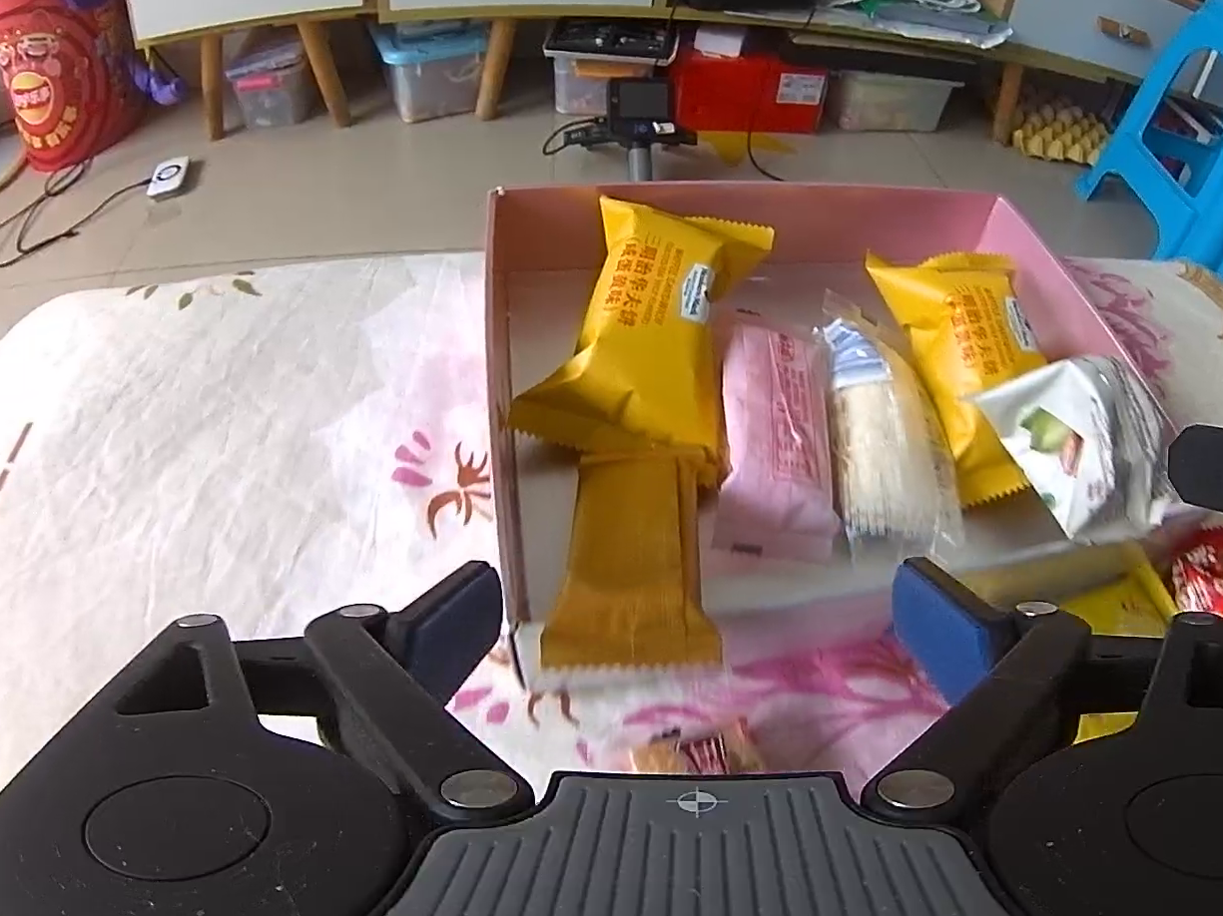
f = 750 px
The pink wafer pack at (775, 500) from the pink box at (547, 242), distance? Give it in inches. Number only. 6.3
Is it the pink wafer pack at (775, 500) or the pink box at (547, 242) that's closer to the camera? pink wafer pack
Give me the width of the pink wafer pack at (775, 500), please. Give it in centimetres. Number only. 3.5
